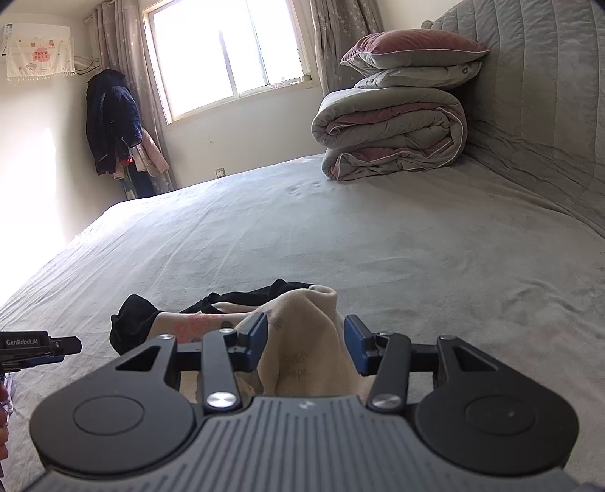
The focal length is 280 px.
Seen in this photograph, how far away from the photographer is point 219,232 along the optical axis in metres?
0.729

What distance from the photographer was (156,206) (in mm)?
1251

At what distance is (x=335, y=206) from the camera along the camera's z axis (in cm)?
68.7

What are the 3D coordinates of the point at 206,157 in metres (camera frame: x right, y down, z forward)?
(-0.896, -0.859, 2.374)

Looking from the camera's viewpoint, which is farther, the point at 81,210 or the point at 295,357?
the point at 81,210

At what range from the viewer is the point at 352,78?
1.934 meters

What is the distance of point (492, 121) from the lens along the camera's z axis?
0.662m

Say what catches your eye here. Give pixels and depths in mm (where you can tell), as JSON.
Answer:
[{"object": "garment", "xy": [212, 322], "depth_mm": 331}, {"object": "padded headboard", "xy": [536, 106]}, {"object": "window", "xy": [226, 52]}]

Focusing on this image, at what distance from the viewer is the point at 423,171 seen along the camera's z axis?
78.6 cm

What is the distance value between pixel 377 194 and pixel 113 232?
1.124 m

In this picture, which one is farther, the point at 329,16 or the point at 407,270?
the point at 329,16

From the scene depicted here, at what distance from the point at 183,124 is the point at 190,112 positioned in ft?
0.431

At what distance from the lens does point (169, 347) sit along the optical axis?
0.078 m

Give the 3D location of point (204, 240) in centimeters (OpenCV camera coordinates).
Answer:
(-25.9, -2.7, 70.1)

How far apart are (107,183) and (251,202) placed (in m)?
2.179

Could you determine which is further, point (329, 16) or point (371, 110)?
point (329, 16)

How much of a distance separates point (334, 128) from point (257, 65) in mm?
1893

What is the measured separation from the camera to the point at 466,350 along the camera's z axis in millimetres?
75
